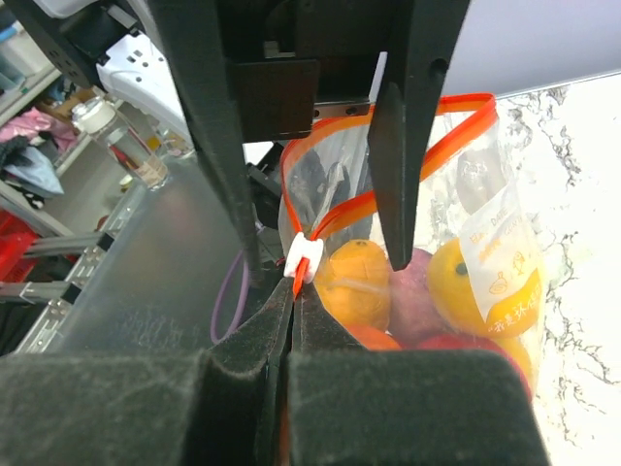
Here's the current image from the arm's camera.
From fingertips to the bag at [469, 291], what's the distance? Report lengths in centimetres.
It's 9.9cm.
